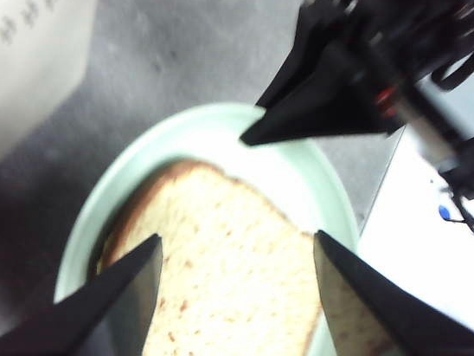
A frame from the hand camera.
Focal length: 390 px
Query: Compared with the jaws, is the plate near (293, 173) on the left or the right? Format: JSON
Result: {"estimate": "right"}
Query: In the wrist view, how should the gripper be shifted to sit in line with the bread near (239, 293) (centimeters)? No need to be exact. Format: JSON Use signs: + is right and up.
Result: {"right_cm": 0, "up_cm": -6}
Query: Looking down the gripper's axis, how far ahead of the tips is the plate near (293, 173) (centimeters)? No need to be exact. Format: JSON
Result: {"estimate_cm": 13}
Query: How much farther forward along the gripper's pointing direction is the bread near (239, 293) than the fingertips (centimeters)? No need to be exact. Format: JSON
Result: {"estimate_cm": 5}
